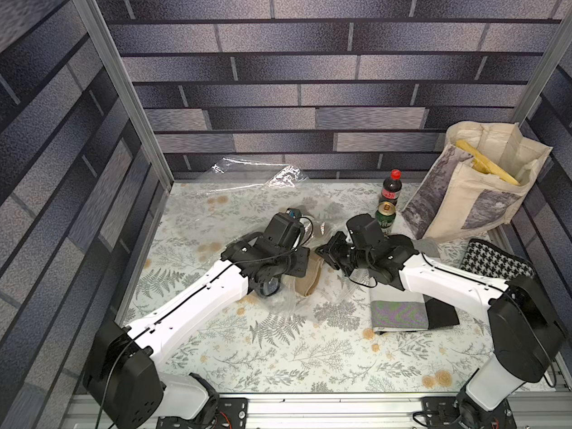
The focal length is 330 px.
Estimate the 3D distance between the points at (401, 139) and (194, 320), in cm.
91.9
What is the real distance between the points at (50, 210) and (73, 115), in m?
0.236
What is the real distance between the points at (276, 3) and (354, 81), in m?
0.302
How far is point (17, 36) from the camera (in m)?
0.618
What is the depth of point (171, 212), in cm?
114.3
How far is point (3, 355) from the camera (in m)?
0.596
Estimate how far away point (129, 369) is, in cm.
40.1
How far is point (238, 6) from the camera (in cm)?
82.0
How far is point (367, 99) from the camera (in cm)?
102.6
